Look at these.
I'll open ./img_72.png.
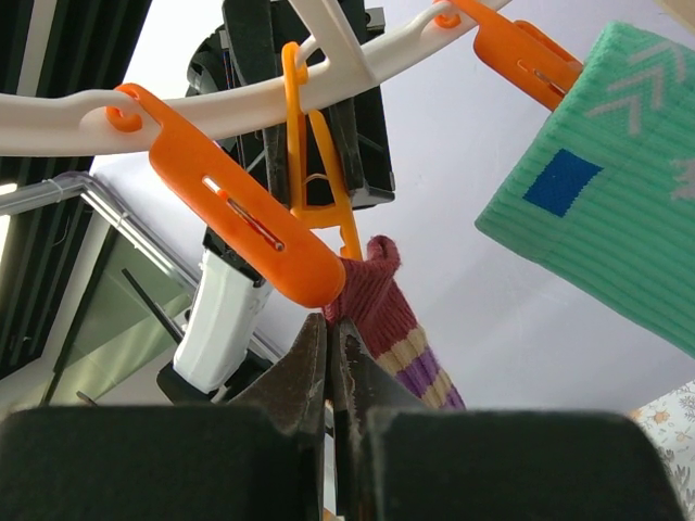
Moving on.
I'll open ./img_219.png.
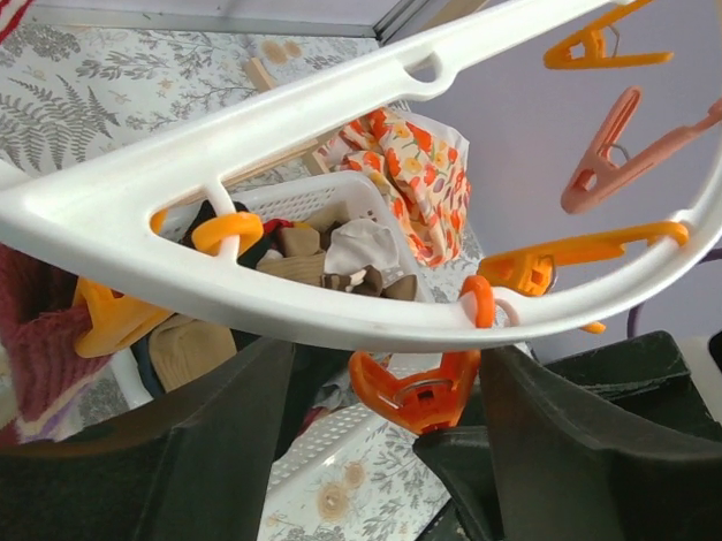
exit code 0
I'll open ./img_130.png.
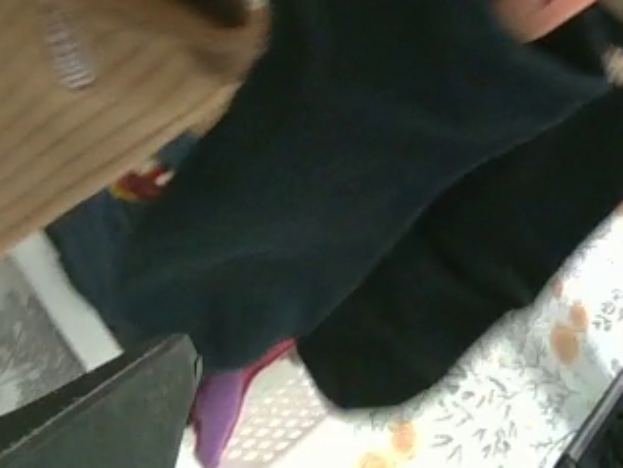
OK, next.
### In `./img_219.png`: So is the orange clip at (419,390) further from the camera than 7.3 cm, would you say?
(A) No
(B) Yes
(B)

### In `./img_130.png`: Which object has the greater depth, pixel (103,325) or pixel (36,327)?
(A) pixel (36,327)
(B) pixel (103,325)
(A)

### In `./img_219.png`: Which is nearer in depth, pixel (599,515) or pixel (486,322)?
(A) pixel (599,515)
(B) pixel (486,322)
(A)

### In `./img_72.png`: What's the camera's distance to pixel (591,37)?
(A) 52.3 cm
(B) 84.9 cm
(A)

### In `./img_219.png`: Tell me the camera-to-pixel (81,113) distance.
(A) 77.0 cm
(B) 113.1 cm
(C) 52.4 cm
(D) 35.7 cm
(C)

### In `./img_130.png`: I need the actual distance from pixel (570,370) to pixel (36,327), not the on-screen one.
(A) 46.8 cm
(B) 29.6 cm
(A)

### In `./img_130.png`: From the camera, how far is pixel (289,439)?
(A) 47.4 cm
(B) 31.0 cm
(A)

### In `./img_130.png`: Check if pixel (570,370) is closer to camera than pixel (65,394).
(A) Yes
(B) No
(B)

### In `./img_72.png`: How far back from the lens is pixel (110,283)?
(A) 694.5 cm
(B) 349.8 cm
(B)

